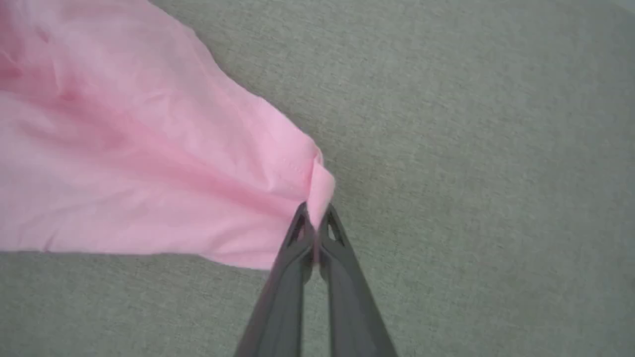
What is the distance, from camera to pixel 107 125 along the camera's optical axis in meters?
0.130

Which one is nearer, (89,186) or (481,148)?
(89,186)

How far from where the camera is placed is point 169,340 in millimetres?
131

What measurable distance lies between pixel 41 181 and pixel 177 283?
0.086 meters

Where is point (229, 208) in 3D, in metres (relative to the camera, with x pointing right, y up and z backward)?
(-0.044, -0.016, -0.125)

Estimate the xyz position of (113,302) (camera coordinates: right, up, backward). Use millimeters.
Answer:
(-111, -69, -130)

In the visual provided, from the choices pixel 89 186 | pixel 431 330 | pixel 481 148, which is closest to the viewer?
pixel 89 186

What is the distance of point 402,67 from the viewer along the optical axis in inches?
6.58

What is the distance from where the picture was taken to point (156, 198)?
0.401 ft

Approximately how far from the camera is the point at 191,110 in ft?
0.426

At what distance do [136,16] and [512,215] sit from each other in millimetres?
266

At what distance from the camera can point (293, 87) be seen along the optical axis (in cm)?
15.3

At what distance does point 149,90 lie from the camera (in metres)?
0.128

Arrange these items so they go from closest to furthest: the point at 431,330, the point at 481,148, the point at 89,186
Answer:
the point at 89,186
the point at 431,330
the point at 481,148

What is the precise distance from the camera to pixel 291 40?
15.9 cm

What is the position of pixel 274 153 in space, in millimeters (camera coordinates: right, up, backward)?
(-22, 13, -129)

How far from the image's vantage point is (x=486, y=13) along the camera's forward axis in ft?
0.623

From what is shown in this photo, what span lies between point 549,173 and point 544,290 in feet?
0.271

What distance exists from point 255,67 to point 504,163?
0.180 m

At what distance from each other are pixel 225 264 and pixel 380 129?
12.2cm

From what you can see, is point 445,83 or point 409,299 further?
point 445,83

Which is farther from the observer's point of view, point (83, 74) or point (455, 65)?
point (455, 65)

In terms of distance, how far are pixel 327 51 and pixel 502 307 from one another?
0.664 ft
